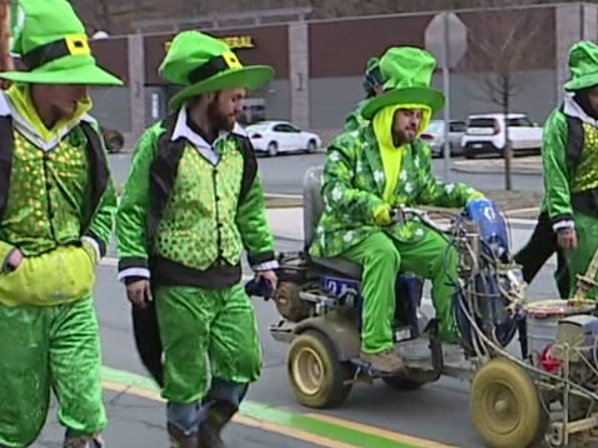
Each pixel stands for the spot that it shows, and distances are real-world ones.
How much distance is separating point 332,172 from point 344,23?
4763 cm

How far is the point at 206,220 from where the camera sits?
543cm

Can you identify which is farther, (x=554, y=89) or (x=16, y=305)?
(x=554, y=89)

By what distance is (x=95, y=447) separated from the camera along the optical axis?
459cm

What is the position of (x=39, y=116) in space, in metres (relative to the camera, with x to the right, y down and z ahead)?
(-0.91, -0.38, 4.66)

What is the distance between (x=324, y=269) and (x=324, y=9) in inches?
2834

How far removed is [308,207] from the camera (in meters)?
7.65

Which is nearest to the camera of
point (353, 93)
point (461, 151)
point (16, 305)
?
point (16, 305)

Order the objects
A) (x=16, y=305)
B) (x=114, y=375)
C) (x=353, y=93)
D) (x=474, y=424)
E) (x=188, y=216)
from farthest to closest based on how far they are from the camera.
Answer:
(x=353, y=93), (x=114, y=375), (x=474, y=424), (x=188, y=216), (x=16, y=305)

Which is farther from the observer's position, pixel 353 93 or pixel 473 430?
pixel 353 93

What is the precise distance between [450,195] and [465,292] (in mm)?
772

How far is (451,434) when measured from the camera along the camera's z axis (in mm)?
6630

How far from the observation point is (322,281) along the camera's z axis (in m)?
7.51

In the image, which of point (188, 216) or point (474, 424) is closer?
point (188, 216)

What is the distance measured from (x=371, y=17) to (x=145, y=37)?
12003 millimetres

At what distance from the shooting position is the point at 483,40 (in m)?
34.4

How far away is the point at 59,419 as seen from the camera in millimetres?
4596

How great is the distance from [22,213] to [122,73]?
58120 millimetres

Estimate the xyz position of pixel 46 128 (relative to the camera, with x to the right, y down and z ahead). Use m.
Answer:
(-0.89, -0.33, 4.67)

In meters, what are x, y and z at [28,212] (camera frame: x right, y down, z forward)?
(-0.95, -0.04, 4.63)

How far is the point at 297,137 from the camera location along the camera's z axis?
4938 cm

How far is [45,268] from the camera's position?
15.0ft

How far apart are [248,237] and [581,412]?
1.77 meters
